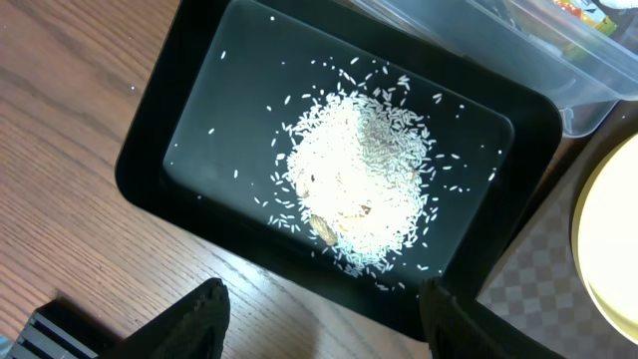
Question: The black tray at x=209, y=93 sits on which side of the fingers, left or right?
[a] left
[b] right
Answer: a

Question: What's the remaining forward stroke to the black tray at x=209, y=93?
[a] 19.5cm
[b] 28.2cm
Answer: a

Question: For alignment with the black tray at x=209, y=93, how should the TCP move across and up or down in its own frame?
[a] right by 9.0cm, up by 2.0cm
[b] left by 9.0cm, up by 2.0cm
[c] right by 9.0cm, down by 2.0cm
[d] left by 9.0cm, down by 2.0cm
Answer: b

